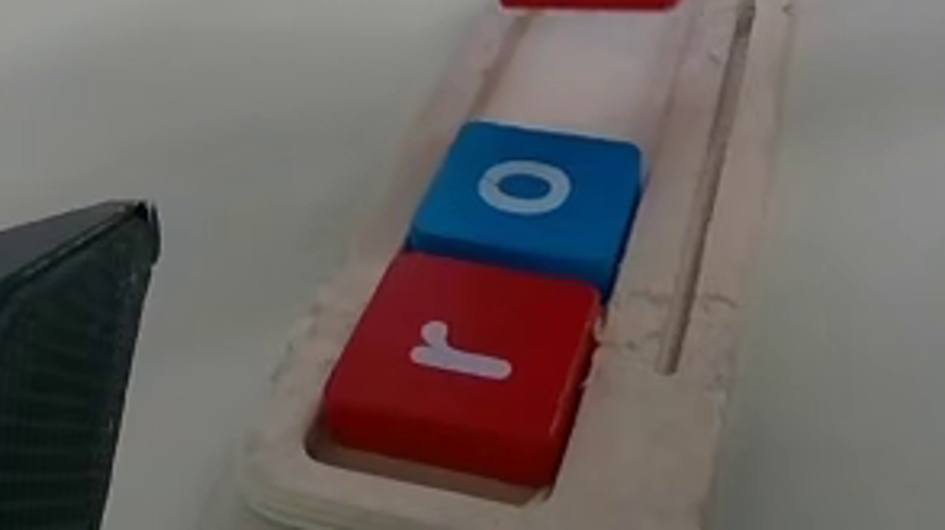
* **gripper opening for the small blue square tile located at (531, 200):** 1.1 inches
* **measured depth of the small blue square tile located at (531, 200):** 7.2 inches
